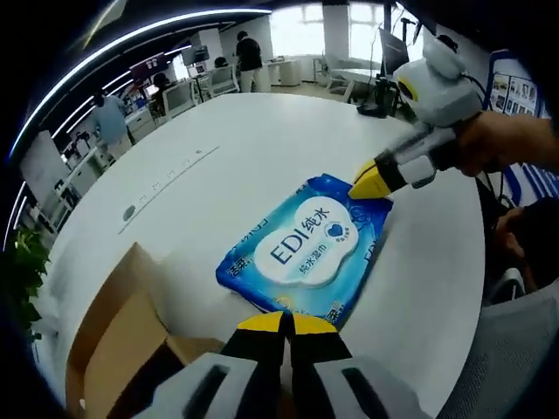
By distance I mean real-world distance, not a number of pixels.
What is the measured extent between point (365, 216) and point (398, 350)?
14.7cm

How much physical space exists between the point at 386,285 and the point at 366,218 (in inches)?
3.00

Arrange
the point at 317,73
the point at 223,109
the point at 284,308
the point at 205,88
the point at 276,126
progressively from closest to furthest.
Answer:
the point at 284,308, the point at 276,126, the point at 223,109, the point at 205,88, the point at 317,73

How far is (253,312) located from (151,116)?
2963 mm

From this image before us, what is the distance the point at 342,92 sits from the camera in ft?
5.520

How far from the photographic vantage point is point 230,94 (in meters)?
0.751

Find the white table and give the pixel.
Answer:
(262, 140)

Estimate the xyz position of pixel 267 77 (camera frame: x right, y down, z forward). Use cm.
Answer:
(-39.9, -288.7, 265.3)

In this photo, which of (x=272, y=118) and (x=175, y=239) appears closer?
(x=175, y=239)

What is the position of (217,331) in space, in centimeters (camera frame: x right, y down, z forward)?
(-7.3, 10.7, 15.8)

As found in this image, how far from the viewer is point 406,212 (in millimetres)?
226

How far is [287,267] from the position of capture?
0.154 meters

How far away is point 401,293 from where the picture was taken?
16.4cm

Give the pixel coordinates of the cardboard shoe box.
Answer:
(122, 336)

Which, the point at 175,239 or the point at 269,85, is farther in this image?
the point at 269,85

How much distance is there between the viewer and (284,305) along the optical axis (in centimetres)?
13.7

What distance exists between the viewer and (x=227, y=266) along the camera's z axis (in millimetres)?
159

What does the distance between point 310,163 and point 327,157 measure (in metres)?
0.038

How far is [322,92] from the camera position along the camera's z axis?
2863mm
